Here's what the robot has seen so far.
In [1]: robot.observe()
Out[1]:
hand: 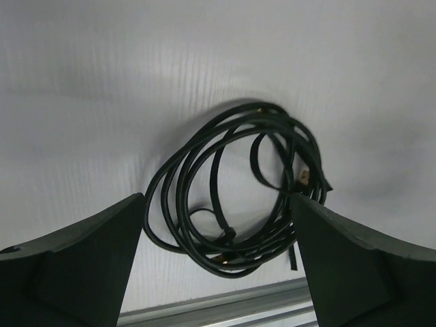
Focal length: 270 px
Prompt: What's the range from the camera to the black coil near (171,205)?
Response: 8.7 in

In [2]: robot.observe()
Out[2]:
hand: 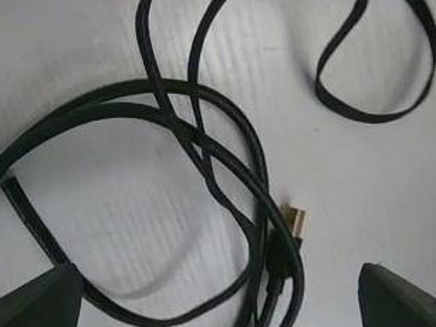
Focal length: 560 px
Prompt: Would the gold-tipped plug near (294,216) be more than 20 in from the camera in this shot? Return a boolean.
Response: false

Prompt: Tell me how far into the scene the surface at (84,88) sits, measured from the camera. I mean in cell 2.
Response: 8.7 in

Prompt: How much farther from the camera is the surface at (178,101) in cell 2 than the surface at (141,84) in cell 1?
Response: 1.8 in

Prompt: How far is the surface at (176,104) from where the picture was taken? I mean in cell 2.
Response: 9.0 in

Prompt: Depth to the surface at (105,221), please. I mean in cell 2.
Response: 9.1 in

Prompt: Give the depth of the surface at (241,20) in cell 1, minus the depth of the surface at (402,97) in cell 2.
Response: -2.5 in

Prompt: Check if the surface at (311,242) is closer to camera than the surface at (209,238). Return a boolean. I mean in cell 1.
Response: true

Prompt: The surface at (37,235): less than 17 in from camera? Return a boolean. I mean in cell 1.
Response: true

